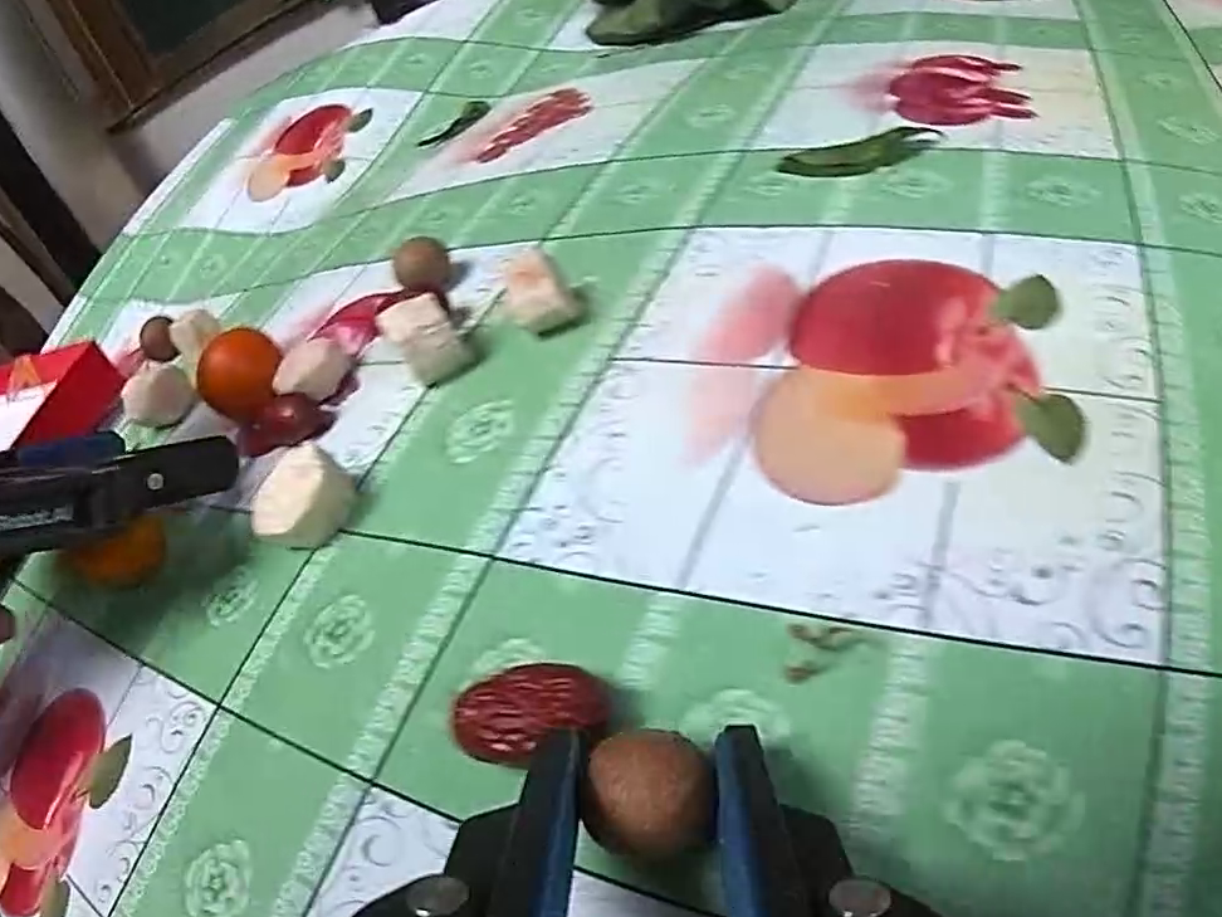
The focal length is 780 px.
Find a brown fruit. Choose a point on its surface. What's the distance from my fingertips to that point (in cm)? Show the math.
Where the fingertips would meet: at (645, 774), depth ≈ 12.9 cm
Brown fruit: at (645, 778), depth ≈ 11.1 cm
Ahead = object depth - fingertip depth = 11.1 - 12.9 = -1.8 cm
Right of the fingertips ≈ 0.0 cm
Down from the fingertips ≈ -0.5 cm
Total distance = sqrt(ahead^2 + right^2 + down^2) = sqrt((-1.8)^2 + 0.0^2 + (-0.5)^2) = 1.9 cm
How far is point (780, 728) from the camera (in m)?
0.129
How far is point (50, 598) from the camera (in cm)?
24.0
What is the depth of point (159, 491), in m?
0.197
